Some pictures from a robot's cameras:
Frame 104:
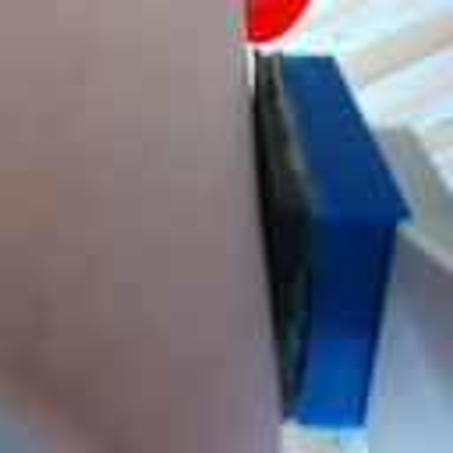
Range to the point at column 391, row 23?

19 in

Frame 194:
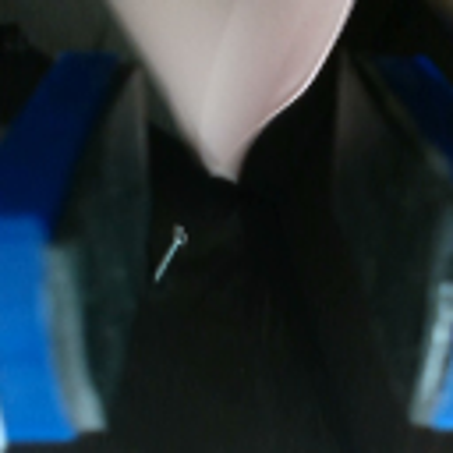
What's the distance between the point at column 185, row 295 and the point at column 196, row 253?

1 in

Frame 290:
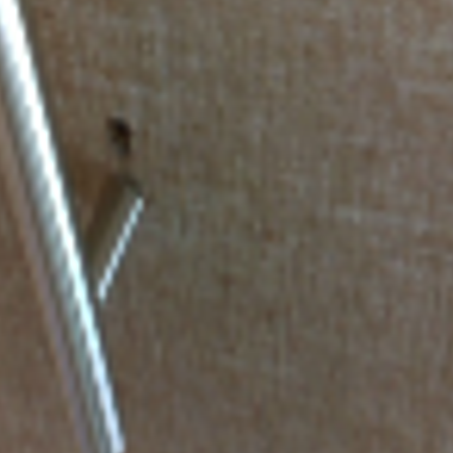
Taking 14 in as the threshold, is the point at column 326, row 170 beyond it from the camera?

No

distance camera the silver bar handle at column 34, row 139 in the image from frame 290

6 in

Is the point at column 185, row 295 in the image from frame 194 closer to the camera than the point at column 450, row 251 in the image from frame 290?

No

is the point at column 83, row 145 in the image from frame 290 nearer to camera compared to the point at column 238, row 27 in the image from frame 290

No

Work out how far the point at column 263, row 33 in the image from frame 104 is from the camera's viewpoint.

18 in

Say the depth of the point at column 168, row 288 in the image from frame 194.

8 in

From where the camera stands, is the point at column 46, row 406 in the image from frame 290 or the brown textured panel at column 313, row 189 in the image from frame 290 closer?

The brown textured panel at column 313, row 189 in the image from frame 290

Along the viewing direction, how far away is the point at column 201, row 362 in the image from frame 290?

8 in

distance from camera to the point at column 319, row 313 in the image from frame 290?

8 in

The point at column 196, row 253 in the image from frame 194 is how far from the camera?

9 in

